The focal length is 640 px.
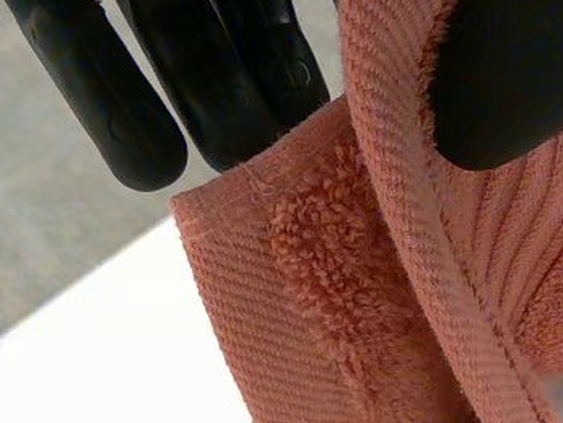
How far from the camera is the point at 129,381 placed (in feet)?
1.52

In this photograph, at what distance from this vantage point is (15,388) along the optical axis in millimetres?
542

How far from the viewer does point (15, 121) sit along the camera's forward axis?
59.7cm

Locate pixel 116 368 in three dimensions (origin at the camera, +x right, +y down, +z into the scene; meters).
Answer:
(-0.122, 0.116, 0.485)

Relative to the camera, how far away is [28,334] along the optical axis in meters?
0.61

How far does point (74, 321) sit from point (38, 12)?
50.9cm

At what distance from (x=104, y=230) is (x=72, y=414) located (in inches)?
9.16

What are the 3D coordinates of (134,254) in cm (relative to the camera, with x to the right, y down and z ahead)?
(-14.2, 4.1, 63.0)

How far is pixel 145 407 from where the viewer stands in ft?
1.40

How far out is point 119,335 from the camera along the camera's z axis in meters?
0.52

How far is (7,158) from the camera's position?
60.6 cm

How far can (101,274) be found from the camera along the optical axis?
63.3 centimetres

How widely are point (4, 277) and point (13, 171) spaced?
0.358ft

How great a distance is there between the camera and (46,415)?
481 millimetres

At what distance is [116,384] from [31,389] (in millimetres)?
100

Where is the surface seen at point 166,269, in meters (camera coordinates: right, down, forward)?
(-0.102, 0.051, 0.579)
